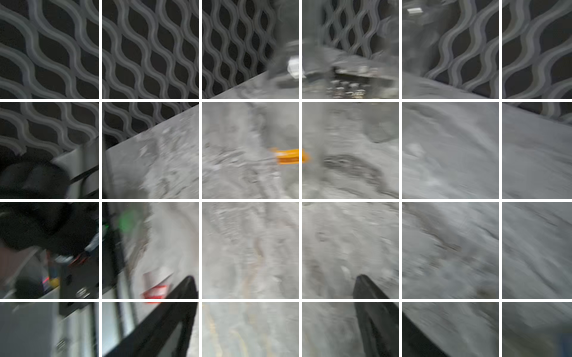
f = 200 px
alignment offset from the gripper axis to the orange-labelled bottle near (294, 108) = right by 0.015 meters; up by 0.055 meters
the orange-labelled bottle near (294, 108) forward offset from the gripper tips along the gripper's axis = 0.142 meters
